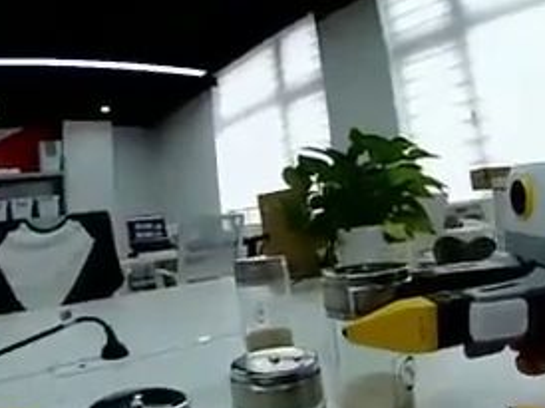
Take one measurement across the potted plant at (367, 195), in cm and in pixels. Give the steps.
Physical size ≈ 35.8 cm
Opposite edges: (291, 221), (427, 175)
Size in pixels = √((427 − 291)² + (221 − 175)²) = 144 px
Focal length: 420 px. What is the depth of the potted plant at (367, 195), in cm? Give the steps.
Distance = focal length × physical size / size in pixels = 420 × 35.8 / 144 = 104.4 cm
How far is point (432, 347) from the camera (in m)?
0.202
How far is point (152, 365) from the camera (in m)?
0.478
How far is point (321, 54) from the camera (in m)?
3.144
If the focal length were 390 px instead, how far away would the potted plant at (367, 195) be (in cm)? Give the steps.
Distance = focal length × physical size / size in pixels = 390 × 35.8 / 144 = 97.0 cm
